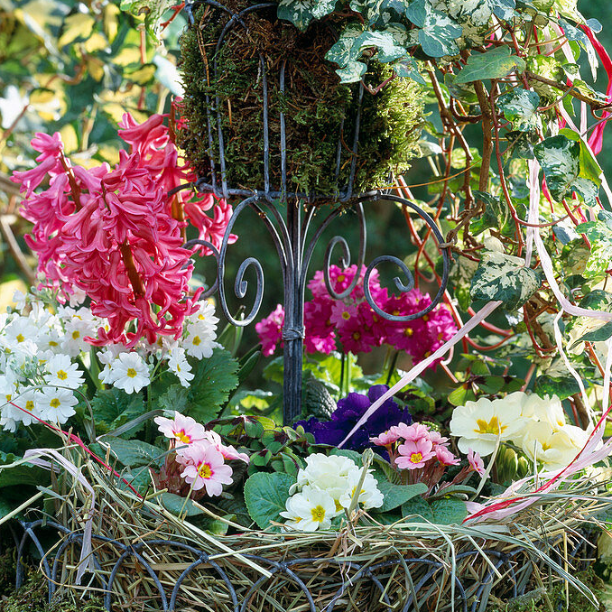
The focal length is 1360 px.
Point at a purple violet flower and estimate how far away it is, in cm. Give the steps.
Pixel: (353, 416)
Edges: (304, 431), (405, 408)
Size in the image = sqrt((405 - 304)^2 + (431 - 408)^2) = 104 px
Actual size ≈ 6.2 cm
Depth = focal length * actual size / size in the image = 1360 * 6.2 / 104 = 81.1 cm
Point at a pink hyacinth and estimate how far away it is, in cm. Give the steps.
Pixel: (119, 231)
Edges: (56, 134), (175, 337)
Size in the image = sqrt((175 - 56)^2 + (337 - 134)^2) = 235 px
Actual size ≈ 14.2 cm
Depth = focal length * actual size / size in the image = 1360 * 14.2 / 235 = 82.2 cm
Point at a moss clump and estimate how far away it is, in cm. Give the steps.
Pixel: (298, 106)
Edges: (181, 66), (413, 153)
Size in the image = sqrt((413 - 181)^2 + (153 - 66)^2) = 248 px
Actual size ≈ 14.4 cm
Depth = focal length * actual size / size in the image = 1360 * 14.4 / 248 = 79.0 cm
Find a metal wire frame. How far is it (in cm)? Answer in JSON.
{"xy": [298, 226], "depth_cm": 84.6}
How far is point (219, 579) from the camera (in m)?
0.71
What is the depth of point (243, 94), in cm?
78.3
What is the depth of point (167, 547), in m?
0.72
